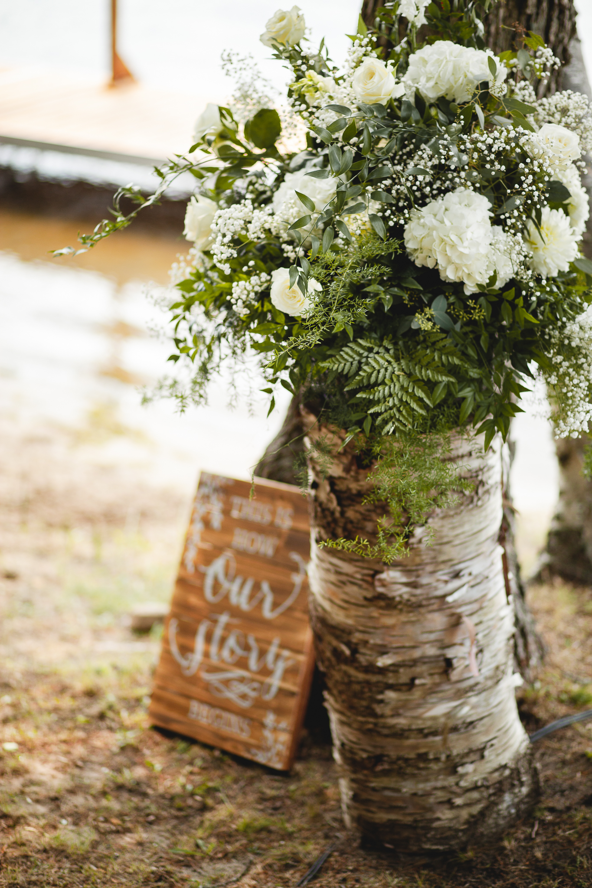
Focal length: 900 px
- Report the depth value at the birch bark vase.
(a) 7 ft
(b) 5 ft
- b
- How far is the white hydrangea located at (459,239) from where the picture was taken?
(a) 1 ft
(b) 2 ft
(c) 4 ft
- c
- What's the depth of the spot at pixel (263,138) in this frame?
(a) 3 ft
(b) 4 ft
- b
- So which is further, the spot at pixel (487,311) or the wood plank sign located at (240,624)?
(a) the wood plank sign located at (240,624)
(b) the spot at pixel (487,311)
- a
